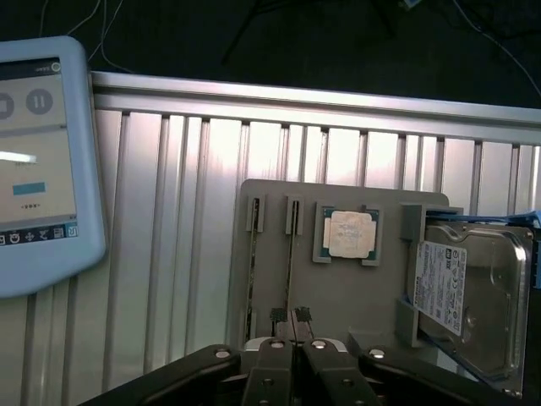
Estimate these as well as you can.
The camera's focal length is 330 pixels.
Measured from the camera, the spot at pixel x=106, y=297 is 326 mm away.
The range from the camera to the spot at pixel x=58, y=244 is 293 mm.
The extra depth of the spot at pixel x=309, y=68 over the spot at pixel x=111, y=125 is 809 mm.
The camera's distance to the spot at pixel x=420, y=60 is greater than its distance to the spot at pixel x=331, y=323 by 836 mm.
The spot at pixel x=357, y=281 appears at a camera distance of 325 mm.
